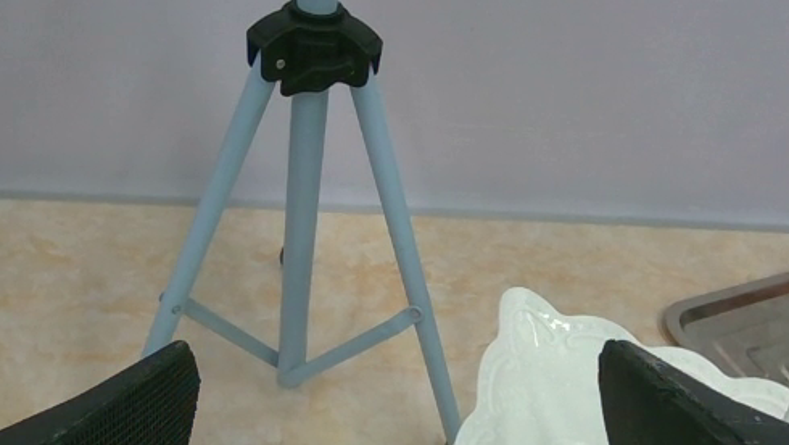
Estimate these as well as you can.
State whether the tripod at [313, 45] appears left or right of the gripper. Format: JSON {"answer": "left"}
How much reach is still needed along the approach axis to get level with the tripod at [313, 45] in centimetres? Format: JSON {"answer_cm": 20.0}
